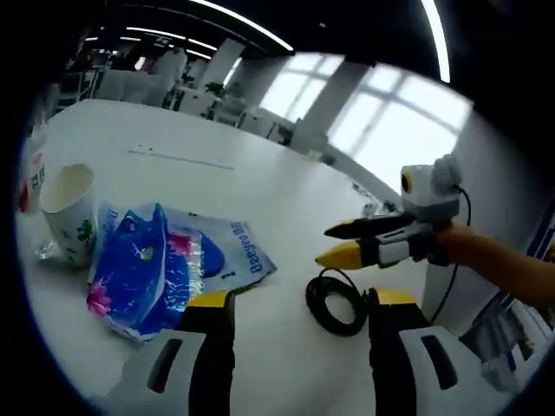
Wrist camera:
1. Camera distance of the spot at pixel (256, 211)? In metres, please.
~0.35 metres
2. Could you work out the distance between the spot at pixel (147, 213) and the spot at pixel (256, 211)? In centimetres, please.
~21 centimetres
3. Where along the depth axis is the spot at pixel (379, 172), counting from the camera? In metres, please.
~2.18 metres
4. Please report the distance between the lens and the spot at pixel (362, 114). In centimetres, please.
~230 centimetres
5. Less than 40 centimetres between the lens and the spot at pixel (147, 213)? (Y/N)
Y
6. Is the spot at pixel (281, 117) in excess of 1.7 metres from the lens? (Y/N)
Y
